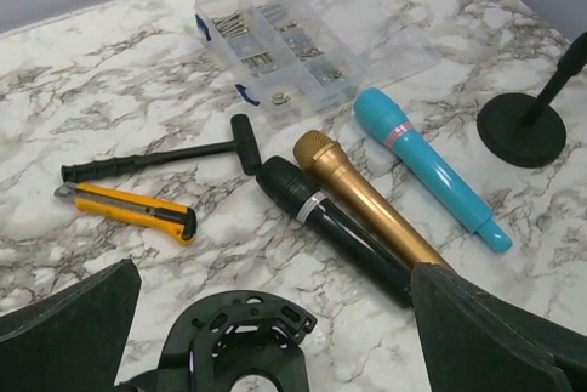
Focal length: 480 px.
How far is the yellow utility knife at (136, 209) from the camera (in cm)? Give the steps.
Real size ≈ 14.1 cm
Edges: (63, 185), (196, 229)
Apparent size = √((196 - 63)² + (229 - 185)²) = 140 px
Depth = focal length · real size / apparent size = 480 · 14.1 / 140 = 48.3 cm
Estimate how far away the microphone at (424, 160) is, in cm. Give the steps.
Real size ≈ 23.4 cm
Edges: (360, 96), (510, 246)
Apparent size = √((510 - 360)² + (246 - 96)²) = 212 px
Depth = focal length · real size / apparent size = 480 · 23.4 / 212 = 53.0 cm
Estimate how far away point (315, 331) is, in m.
0.45
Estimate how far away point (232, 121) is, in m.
0.53
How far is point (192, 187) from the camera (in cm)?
50.5
